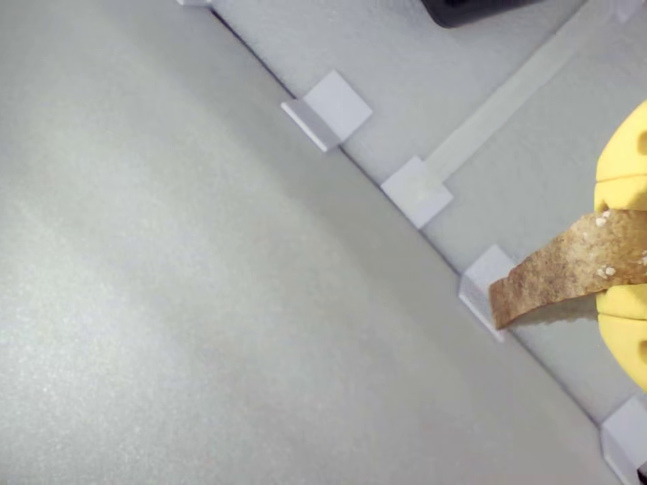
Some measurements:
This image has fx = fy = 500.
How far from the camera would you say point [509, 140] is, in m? About 0.533 meters.
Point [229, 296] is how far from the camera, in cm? About 34.8 centimeters.
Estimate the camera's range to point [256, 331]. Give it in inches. About 13.5 inches.
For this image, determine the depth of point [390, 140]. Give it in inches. About 21.2 inches.
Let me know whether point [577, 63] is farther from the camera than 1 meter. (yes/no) No.
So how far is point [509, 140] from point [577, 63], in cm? About 10.7 centimeters.
